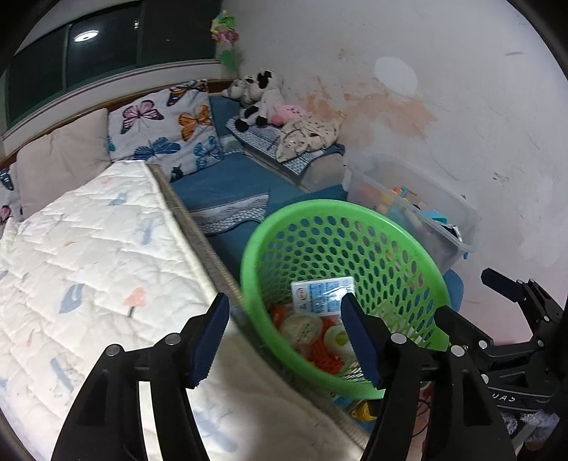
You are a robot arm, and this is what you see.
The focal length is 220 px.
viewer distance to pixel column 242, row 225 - 72 cm
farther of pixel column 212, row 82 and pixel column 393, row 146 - Pixel column 212, row 82
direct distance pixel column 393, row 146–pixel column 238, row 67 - 129 cm
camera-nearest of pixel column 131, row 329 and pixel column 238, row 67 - Pixel column 131, row 329
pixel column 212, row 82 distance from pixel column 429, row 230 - 135 cm
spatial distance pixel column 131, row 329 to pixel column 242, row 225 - 59 cm
